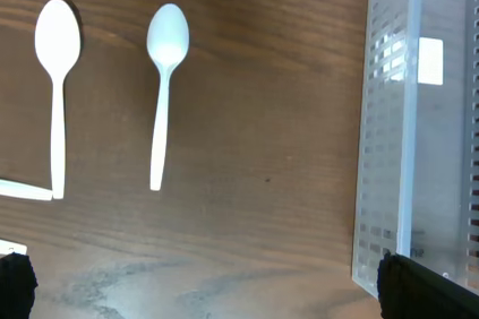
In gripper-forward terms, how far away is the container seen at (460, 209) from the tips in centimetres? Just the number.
21.2

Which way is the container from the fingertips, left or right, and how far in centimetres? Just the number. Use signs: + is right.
24.4

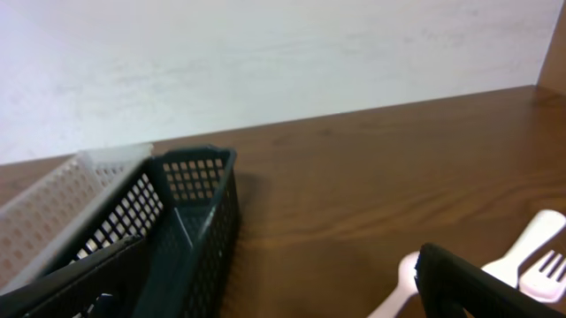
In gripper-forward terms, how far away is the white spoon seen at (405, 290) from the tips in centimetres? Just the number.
11.0

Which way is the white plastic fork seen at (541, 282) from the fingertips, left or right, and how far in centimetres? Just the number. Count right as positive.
22.0

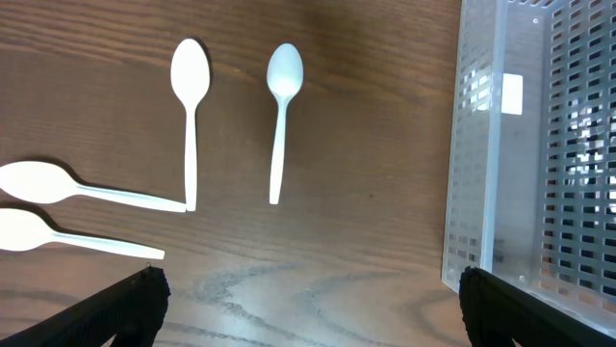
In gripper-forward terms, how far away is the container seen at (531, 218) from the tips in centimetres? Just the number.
21.5

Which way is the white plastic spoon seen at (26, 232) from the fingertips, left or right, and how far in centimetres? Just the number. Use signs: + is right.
-26.6

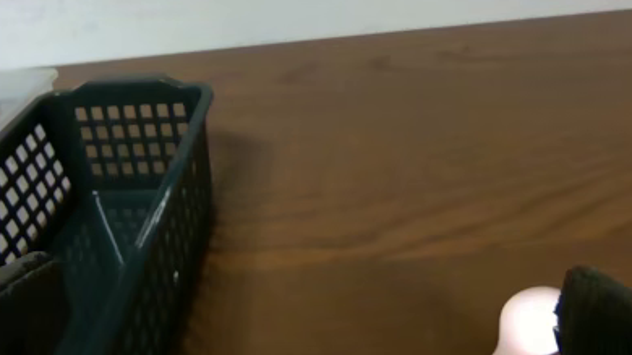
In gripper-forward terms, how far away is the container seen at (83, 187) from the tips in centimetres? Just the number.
25.6

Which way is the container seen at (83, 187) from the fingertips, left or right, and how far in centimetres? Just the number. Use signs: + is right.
-16.8

